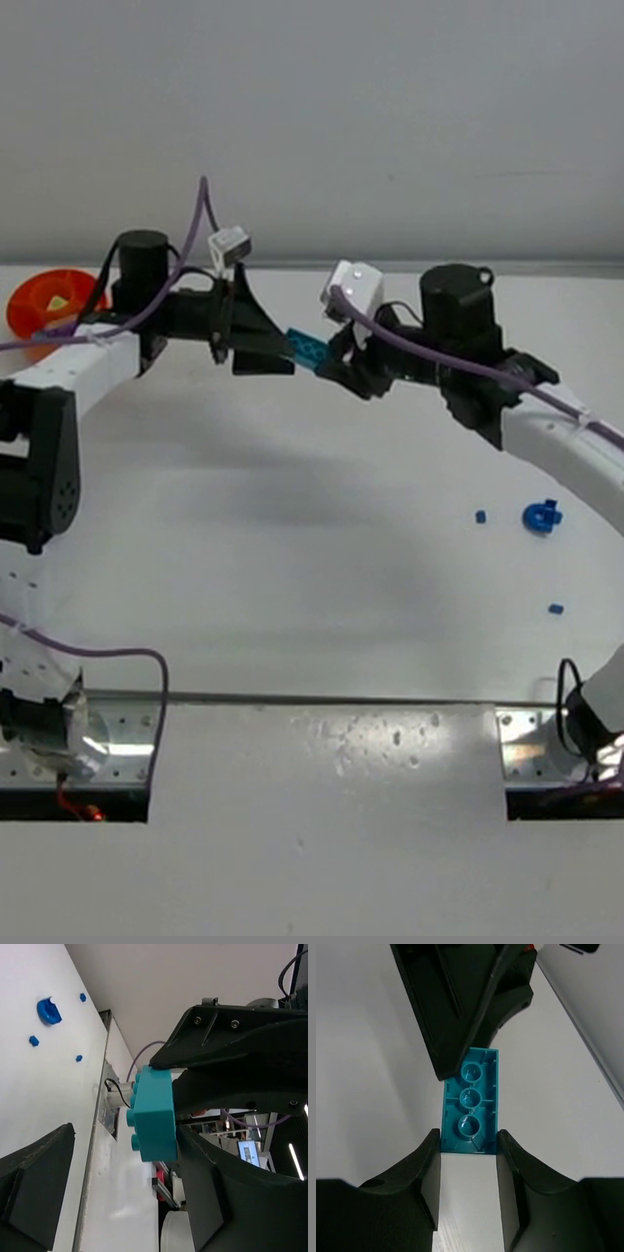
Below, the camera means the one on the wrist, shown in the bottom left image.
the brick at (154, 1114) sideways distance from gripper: 0.016 meters to the right
